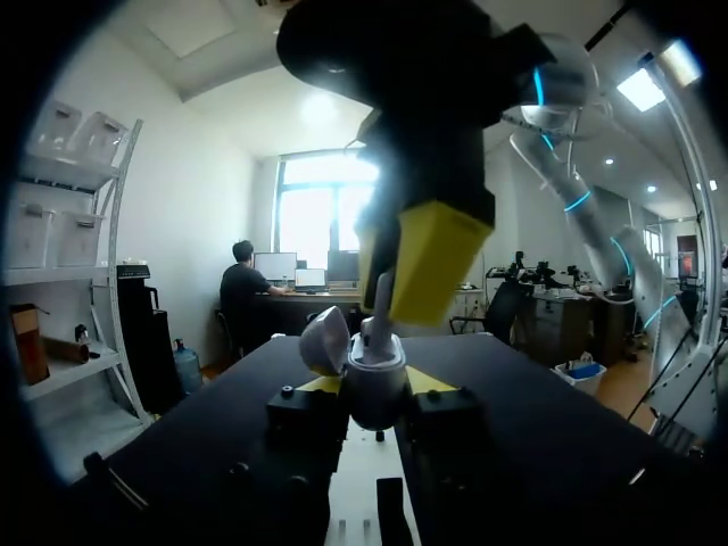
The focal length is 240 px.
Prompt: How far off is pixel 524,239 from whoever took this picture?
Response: Somewhere near 96.8 in.

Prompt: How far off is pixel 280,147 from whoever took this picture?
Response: Somewhere near 103.5 in.

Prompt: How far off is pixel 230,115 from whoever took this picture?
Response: Somewhere near 68.4 in.

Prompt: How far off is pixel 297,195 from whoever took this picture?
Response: Somewhere near 115.9 in.

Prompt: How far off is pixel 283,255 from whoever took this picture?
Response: Somewhere near 98.8 in.

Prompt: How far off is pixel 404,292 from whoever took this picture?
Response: Somewhere near 2.7 in.

